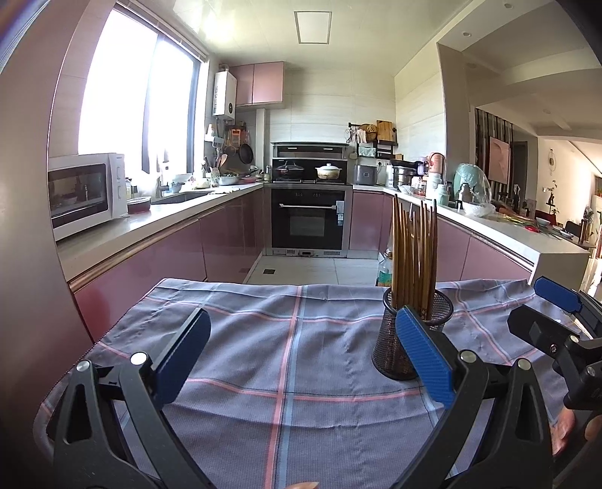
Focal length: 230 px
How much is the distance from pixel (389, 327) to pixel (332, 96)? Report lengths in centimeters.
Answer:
283.9 cm
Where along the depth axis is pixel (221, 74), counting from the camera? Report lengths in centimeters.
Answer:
182.4 cm
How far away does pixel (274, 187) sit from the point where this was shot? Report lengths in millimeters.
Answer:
2234 mm
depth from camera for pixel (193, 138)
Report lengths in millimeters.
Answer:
1911 mm
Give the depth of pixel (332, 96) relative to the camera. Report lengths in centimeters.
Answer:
236.8 cm
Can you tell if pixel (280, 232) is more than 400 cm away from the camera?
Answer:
No
